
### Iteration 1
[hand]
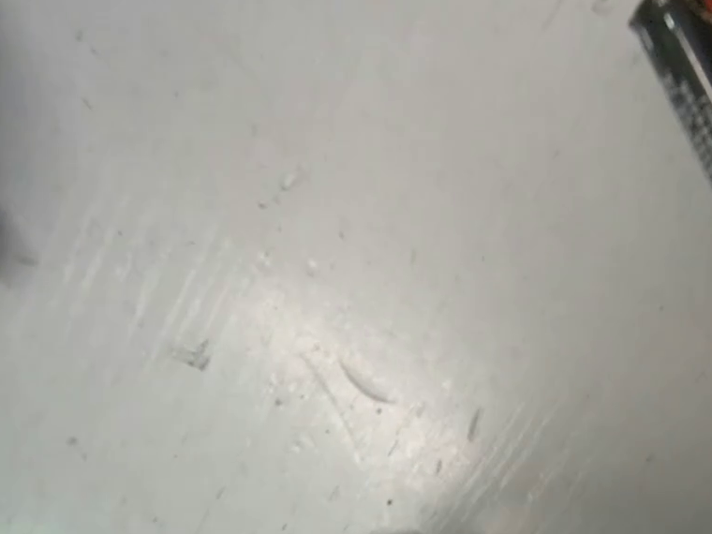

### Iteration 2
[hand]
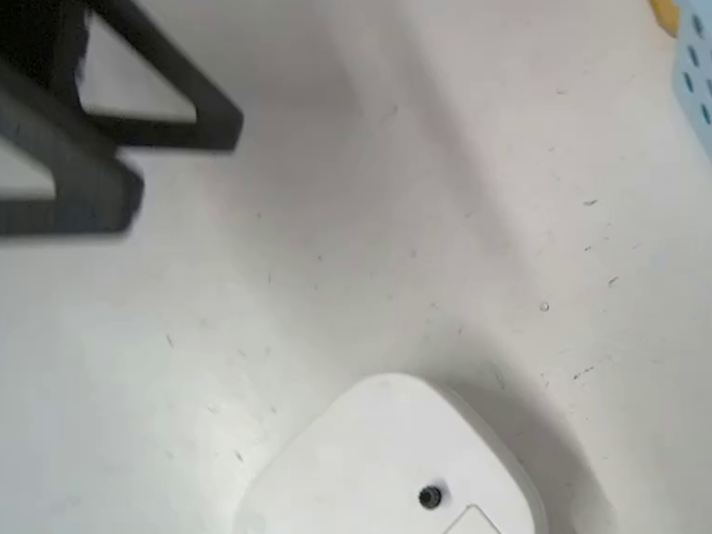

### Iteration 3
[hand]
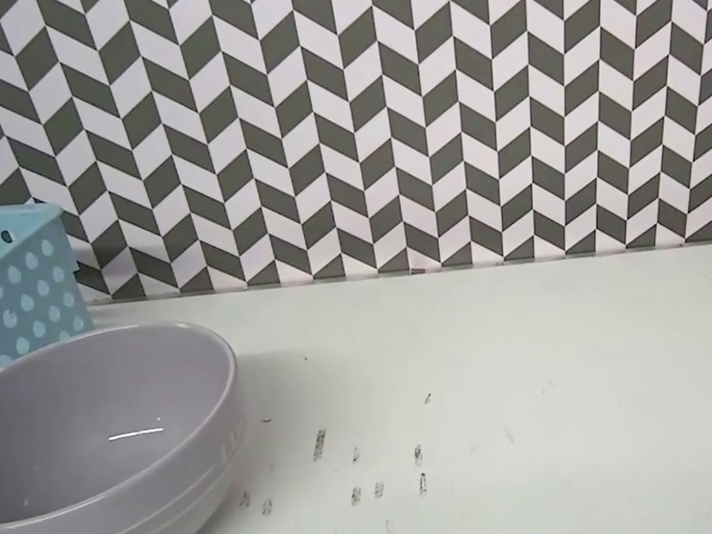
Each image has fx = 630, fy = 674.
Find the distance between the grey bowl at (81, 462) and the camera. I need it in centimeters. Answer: 33.1 centimeters
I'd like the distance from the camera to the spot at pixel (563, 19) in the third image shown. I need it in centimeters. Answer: 43.4 centimeters
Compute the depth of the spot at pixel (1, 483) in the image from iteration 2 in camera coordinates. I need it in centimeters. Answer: 28.8 centimeters
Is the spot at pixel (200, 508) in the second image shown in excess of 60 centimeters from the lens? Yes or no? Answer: no
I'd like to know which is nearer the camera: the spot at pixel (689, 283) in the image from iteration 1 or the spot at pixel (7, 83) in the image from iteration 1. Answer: the spot at pixel (689, 283) in the image from iteration 1
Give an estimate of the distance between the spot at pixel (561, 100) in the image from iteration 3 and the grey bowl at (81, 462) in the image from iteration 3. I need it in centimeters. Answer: 37.4 centimeters
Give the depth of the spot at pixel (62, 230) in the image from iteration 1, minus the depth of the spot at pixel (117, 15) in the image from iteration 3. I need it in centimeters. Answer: -32.7 centimeters
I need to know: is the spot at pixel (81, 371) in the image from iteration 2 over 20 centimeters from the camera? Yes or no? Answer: yes
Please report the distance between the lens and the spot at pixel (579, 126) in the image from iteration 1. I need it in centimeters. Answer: 8.6 centimeters
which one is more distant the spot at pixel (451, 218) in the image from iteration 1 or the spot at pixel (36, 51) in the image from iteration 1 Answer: the spot at pixel (36, 51) in the image from iteration 1
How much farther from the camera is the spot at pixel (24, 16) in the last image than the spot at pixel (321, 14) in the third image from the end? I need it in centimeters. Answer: 36.0 centimeters
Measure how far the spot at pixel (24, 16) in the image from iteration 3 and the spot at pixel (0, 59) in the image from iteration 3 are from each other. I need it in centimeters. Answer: 3.6 centimeters
